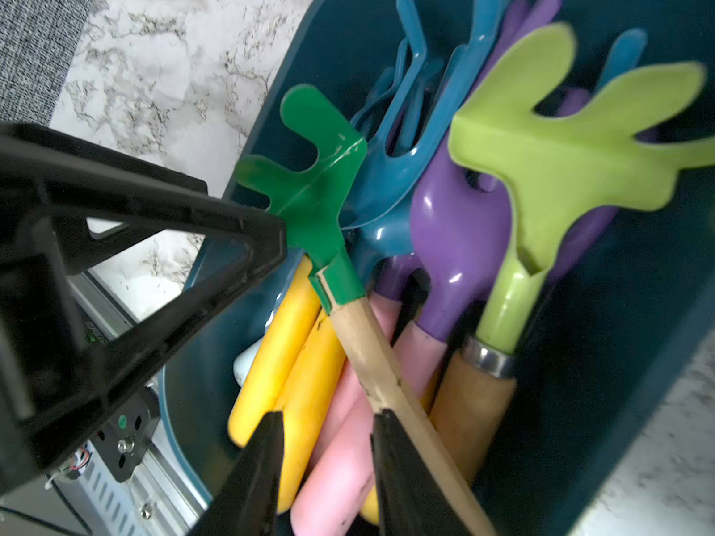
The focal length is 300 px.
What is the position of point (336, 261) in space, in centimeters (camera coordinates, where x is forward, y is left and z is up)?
(11.8, 0.9, 0.2)

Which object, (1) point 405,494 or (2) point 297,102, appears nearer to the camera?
(1) point 405,494

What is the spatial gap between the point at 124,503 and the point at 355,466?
9.52 inches

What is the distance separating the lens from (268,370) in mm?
144

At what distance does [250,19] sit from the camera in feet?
0.784

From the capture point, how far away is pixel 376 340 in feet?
0.376

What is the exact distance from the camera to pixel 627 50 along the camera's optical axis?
0.376ft

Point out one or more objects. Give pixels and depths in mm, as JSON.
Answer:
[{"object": "light green rake", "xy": [560, 152], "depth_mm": 101}, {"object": "dark green rake", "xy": [317, 186], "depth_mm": 116}]

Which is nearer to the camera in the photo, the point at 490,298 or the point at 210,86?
the point at 490,298

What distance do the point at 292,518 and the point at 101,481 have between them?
23.3 cm

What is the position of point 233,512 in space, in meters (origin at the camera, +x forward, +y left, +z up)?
(0.059, 0.025, -0.046)

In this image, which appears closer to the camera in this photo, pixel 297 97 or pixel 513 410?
pixel 297 97

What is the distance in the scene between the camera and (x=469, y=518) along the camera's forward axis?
10.2cm

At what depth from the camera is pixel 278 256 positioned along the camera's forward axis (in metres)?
0.101

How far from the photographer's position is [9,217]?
49 mm

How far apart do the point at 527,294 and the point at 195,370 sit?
159 mm

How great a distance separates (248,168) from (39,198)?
0.068 metres

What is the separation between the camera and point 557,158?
0.102 metres
